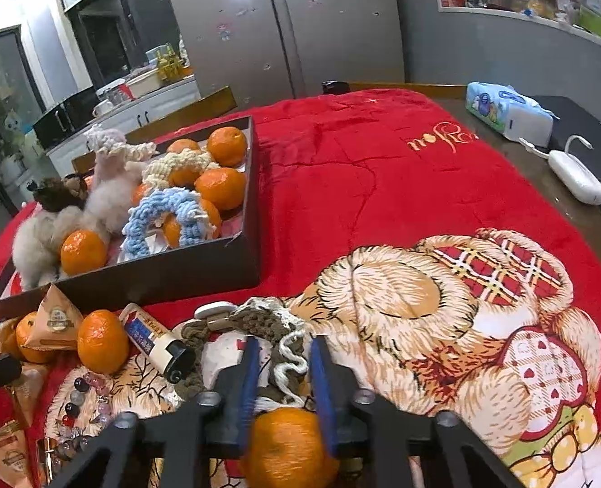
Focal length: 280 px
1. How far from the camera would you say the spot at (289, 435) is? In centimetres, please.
7.6 centimetres
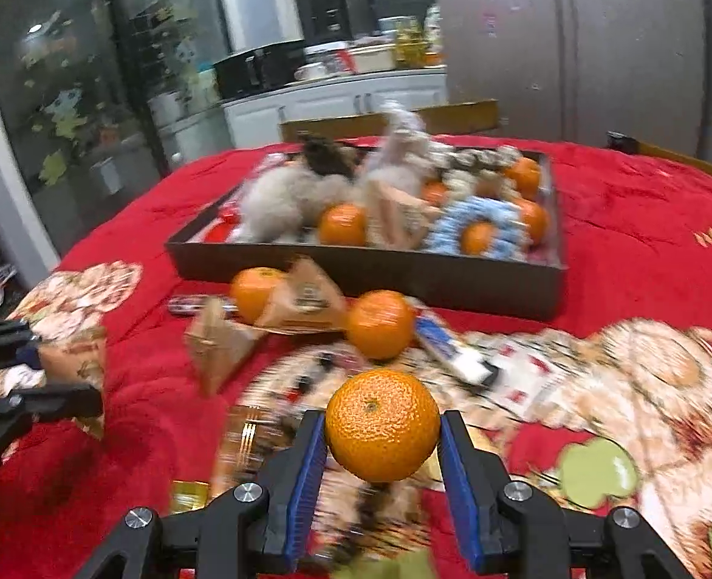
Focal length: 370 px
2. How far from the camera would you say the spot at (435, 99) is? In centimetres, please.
152.9 centimetres
